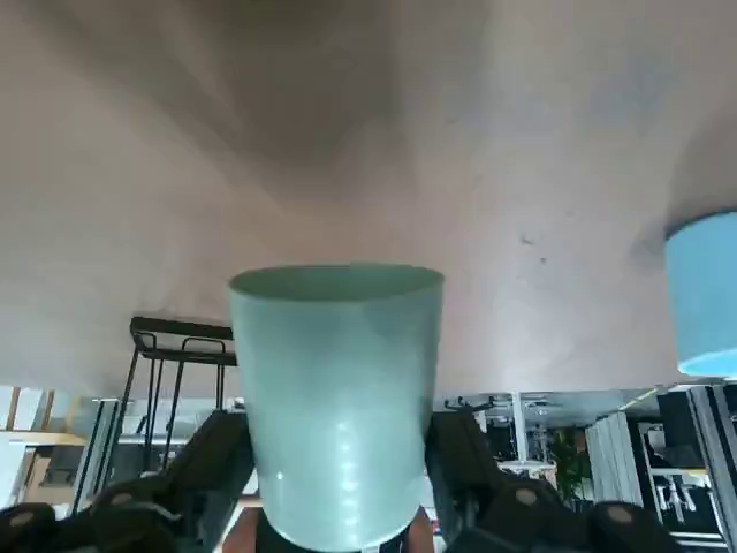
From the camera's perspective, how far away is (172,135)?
20.6 cm

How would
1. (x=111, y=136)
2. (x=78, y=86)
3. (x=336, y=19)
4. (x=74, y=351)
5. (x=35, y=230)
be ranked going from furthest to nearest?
(x=74, y=351) → (x=35, y=230) → (x=111, y=136) → (x=78, y=86) → (x=336, y=19)

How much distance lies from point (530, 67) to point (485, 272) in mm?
188

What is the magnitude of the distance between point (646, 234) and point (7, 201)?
390 mm

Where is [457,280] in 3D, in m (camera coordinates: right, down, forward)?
(0.068, -0.001, 0.354)

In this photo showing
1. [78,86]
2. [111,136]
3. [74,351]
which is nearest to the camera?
[78,86]

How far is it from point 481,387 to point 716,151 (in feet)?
1.980

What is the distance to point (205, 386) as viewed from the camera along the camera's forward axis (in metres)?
0.774

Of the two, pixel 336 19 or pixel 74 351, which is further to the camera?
pixel 74 351

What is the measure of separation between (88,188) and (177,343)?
0.314 metres

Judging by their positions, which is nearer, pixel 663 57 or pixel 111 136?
pixel 663 57

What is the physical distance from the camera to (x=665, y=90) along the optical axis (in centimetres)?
17.8

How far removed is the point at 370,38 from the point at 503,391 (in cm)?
73.4

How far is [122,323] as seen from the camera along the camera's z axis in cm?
46.8

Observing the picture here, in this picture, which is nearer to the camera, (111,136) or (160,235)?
(111,136)

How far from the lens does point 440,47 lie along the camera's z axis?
162mm

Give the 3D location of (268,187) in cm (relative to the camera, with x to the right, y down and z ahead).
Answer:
(-5.6, -5.1, 24.2)

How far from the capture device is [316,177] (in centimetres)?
23.4

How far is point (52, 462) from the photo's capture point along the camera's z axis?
8.815 feet

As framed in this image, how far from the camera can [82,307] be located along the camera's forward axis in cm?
42.4

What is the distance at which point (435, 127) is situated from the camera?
0.199m

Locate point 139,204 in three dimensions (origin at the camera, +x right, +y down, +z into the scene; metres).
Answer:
(-0.136, -0.045, 0.260)

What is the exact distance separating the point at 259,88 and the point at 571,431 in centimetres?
732.5
